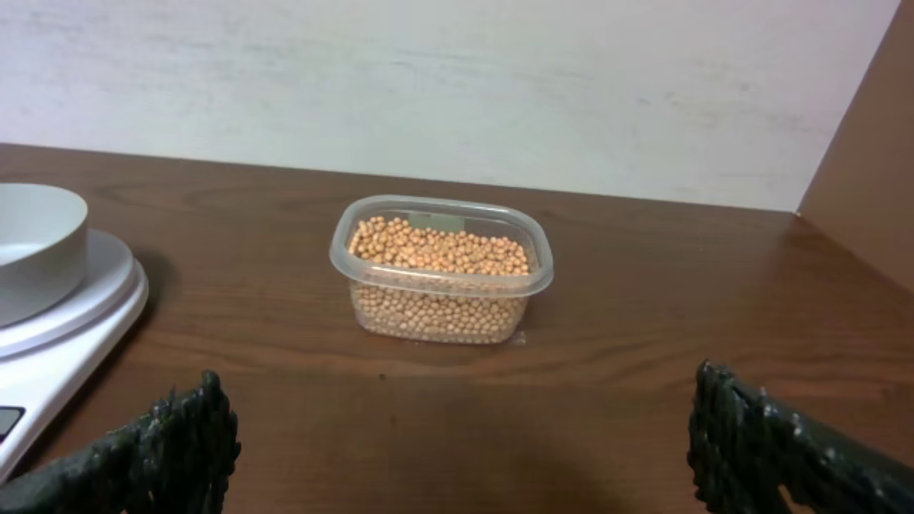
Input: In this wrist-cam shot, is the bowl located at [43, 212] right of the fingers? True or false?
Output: false
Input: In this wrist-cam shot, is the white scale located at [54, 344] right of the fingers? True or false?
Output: false
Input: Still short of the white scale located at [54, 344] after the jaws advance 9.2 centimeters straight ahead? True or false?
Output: true
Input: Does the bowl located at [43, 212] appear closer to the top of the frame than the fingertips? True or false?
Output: true
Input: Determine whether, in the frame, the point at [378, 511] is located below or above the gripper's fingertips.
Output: below
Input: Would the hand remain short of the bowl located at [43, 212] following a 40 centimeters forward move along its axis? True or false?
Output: false
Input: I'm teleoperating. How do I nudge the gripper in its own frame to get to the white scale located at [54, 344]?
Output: 24.0 centimeters to the left; 9.3 centimeters down; 15.5 centimeters forward
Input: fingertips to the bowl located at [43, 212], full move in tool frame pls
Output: 28.1 centimeters to the left; 3.2 centimeters down; 22.3 centimeters forward
